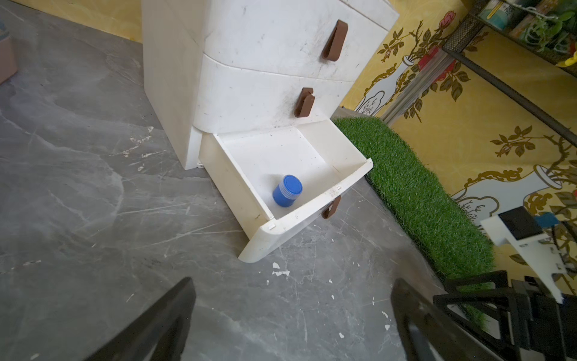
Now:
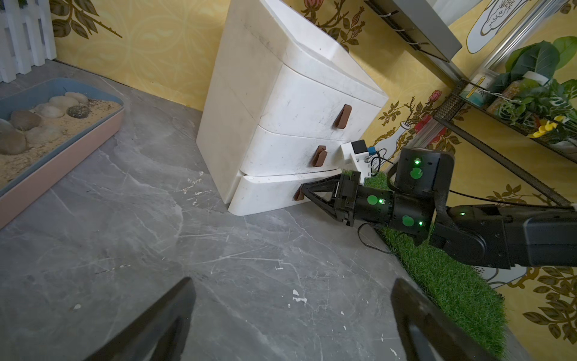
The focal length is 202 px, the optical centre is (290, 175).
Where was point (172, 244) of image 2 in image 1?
[108, 225]
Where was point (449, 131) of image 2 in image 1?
[458, 66]
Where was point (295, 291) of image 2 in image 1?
[275, 265]
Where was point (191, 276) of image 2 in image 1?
[136, 264]
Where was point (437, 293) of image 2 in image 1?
[431, 246]
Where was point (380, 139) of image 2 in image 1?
[377, 80]
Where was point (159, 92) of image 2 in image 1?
[86, 19]
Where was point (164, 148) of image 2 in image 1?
[94, 96]
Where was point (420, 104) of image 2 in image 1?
[428, 31]
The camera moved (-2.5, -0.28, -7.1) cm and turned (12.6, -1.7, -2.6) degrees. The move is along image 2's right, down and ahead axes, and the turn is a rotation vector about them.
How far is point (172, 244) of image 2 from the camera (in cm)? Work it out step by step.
In image 1: (108, 225)
Lens distortion: small
Without the rotation = (108, 225) rotated by (-12.6, 1.7, 2.6) degrees = (102, 265)
Parallax in x = 102 - 172 = -70 px
Pixels from centre = 102 - 290 = -188 px
Depth = (focal length × move right - pixels from centre × move ahead) / parallax = (202 × (-2.5) - (-188) × (-7.1)) / (-70) = (-505 - 1334.8) / (-70) = -1839.8 / (-70) = 26.3 cm
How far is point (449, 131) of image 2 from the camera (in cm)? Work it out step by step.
In image 1: (458, 66)
Lens distortion: small, but non-square pixels can throw off triangulation
Depth ≈ 76.9 cm
